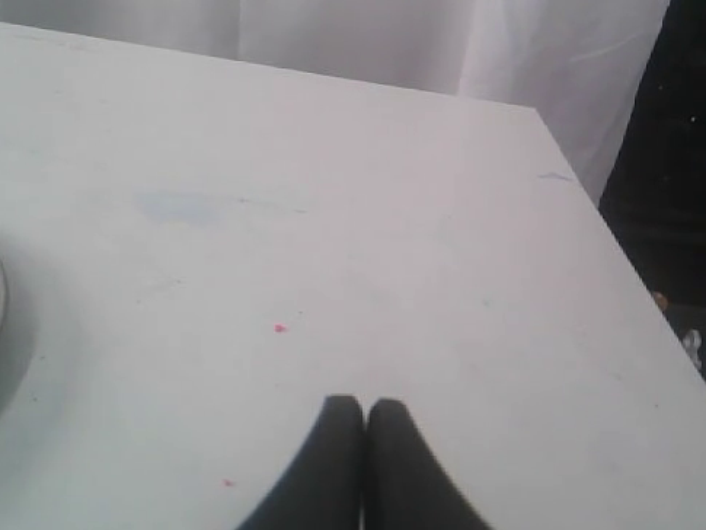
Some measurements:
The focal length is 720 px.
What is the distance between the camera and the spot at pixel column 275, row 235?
17.0 inches
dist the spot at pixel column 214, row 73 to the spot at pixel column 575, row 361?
15.3 inches
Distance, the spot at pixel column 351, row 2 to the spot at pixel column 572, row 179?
11.5 inches
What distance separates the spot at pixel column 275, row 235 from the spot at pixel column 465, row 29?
14.7 inches
